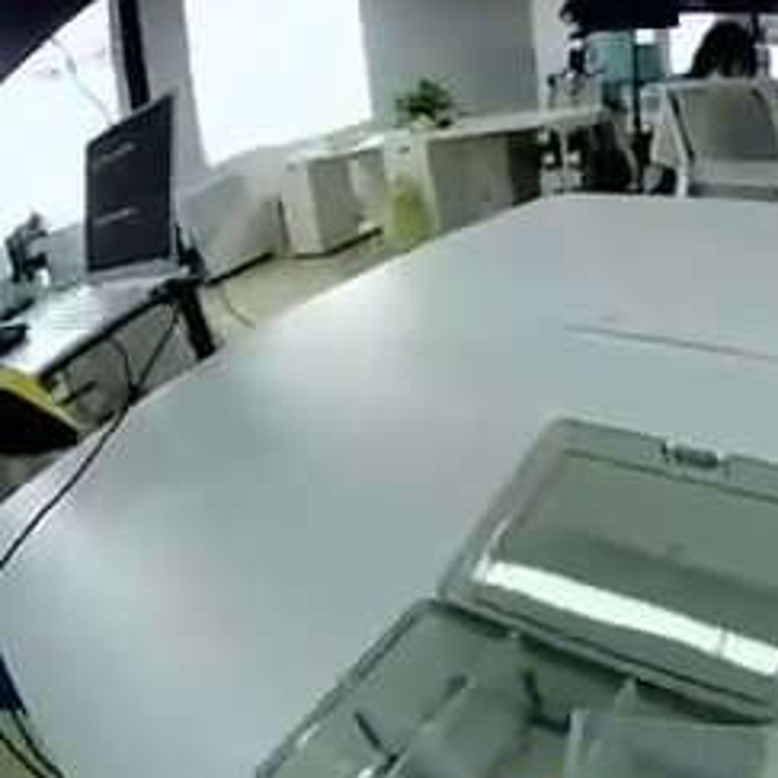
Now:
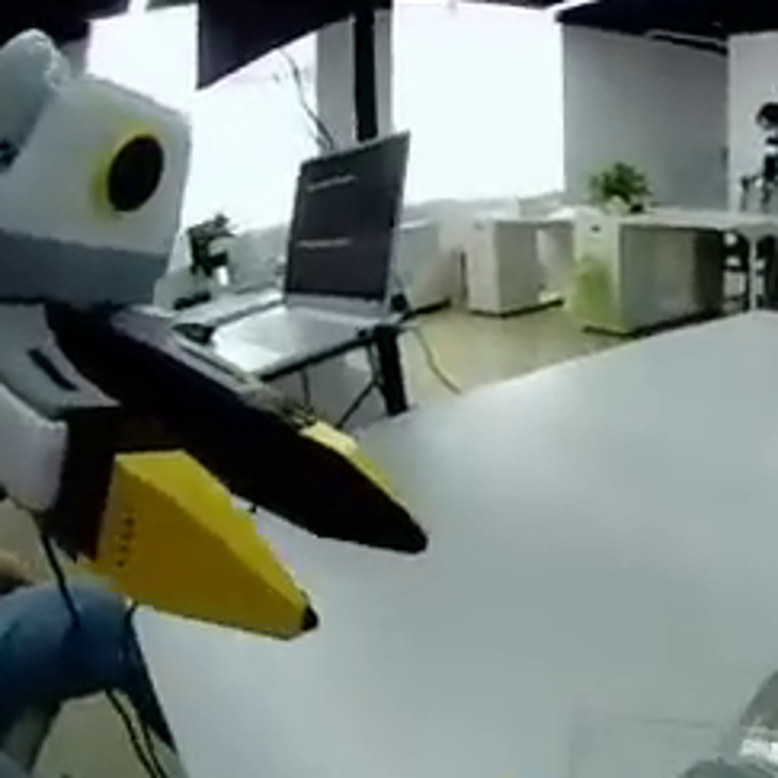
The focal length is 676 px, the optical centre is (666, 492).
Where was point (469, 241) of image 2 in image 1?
[283, 187]
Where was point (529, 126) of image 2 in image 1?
[333, 60]
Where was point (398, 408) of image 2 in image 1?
[205, 355]
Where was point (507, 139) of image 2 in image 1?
[311, 77]
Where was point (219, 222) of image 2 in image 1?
[33, 223]
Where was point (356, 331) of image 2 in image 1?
[149, 291]
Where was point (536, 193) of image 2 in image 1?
[343, 126]
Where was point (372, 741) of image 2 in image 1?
[175, 655]
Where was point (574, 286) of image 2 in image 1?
[391, 211]
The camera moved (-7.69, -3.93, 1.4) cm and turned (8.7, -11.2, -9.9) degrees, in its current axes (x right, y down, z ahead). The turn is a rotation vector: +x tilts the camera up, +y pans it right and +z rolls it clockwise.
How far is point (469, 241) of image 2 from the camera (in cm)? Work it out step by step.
Match in image 1: (283, 187)
Lens distortion: too large to triangulate
Depth ≈ 469.3 cm
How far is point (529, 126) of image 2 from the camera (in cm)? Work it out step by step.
Match in image 1: (333, 60)
Lens distortion: too large to triangulate
Depth ≈ 482.5 cm
